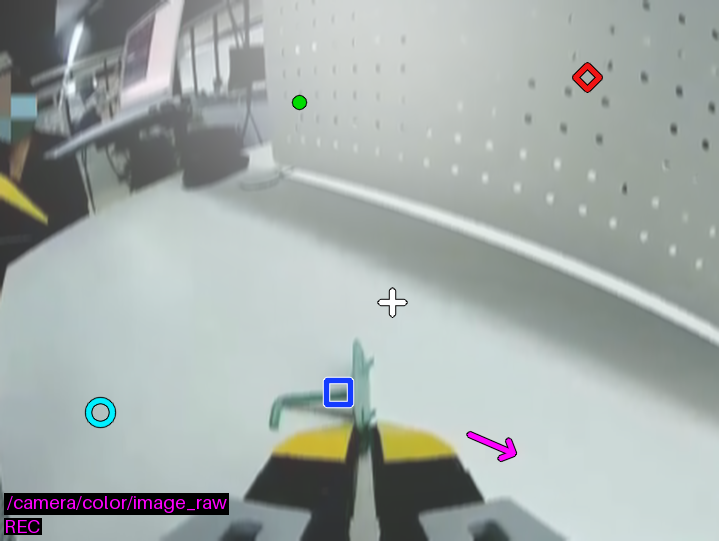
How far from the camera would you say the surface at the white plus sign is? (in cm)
18.9 centimeters
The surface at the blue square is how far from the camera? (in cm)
13.4 centimeters
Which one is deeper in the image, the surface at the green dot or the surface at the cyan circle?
the surface at the green dot
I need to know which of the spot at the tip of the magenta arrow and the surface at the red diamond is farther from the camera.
the surface at the red diamond
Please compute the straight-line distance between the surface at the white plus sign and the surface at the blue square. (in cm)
7.1 centimeters
